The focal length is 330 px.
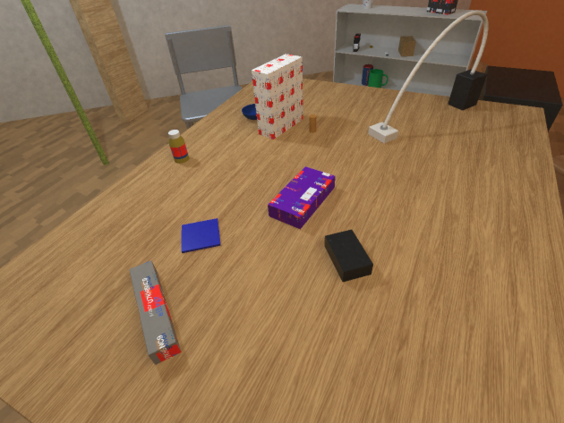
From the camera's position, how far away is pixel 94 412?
0.49 meters

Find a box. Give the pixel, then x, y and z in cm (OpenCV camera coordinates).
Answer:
[278,95], at (-0.9, -34.8, 98.6)

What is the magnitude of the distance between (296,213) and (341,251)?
14.0 cm

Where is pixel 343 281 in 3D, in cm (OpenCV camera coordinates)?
(11.8, 13.5, 63.6)

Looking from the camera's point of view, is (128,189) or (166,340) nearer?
(166,340)

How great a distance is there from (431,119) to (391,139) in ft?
0.68

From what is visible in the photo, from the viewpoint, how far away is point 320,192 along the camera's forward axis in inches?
30.77

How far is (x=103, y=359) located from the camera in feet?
1.81

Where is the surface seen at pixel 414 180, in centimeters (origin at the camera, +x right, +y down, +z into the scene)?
(34.7, -8.2, 86.0)

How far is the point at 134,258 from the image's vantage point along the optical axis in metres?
0.71

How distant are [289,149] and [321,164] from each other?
0.12 m

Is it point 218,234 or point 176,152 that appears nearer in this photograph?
point 218,234

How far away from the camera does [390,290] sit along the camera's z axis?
62.0 centimetres

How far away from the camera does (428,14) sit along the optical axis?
1770mm

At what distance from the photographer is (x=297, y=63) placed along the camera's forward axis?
1.00 m

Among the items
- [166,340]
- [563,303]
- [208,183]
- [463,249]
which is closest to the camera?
[166,340]

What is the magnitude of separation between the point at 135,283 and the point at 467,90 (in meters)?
1.13

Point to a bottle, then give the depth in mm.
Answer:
(178, 147), 945 mm

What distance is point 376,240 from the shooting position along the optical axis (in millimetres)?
714
